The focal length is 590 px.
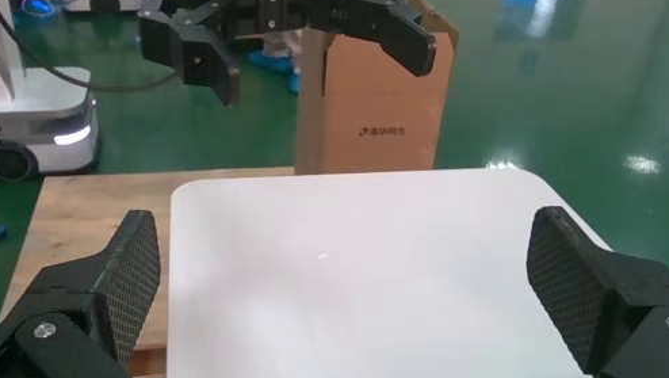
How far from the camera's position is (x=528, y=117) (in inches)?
102.76

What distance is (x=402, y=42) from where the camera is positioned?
0.31 m

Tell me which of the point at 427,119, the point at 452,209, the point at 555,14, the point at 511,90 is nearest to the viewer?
the point at 452,209

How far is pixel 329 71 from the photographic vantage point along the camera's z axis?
120.5 cm

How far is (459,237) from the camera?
2.585 ft

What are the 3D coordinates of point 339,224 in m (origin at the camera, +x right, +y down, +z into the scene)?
(0.005, 0.048, 0.799)

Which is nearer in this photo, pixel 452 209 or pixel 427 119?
pixel 452 209

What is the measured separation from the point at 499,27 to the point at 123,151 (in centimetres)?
236.6

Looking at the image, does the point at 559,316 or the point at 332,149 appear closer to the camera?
the point at 559,316

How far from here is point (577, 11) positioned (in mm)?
3850

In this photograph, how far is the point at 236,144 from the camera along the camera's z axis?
7.698 feet

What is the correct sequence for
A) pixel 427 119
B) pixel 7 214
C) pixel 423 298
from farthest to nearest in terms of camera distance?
pixel 7 214 > pixel 427 119 > pixel 423 298

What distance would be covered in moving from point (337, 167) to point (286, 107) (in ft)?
4.37

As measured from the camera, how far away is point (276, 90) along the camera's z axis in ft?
9.13

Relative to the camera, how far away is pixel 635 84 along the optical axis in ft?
9.59

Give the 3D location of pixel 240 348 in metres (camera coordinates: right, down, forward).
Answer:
(-0.098, 0.166, 0.609)

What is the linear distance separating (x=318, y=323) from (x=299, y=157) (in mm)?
915

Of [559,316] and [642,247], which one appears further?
[642,247]

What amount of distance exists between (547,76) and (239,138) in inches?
62.82

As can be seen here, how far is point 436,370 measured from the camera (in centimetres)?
60.5

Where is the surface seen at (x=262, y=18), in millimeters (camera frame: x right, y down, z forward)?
(-41, -95, 326)

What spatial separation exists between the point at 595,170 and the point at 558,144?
0.21 metres

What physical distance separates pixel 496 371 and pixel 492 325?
63 mm
